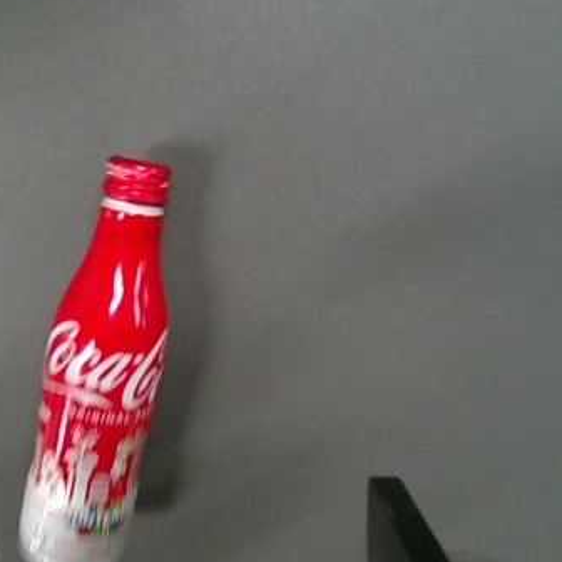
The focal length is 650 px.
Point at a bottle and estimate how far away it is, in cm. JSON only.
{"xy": [106, 352], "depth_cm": 24.9}
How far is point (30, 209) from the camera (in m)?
0.302
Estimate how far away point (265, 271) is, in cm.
30.8
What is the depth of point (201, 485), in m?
0.326
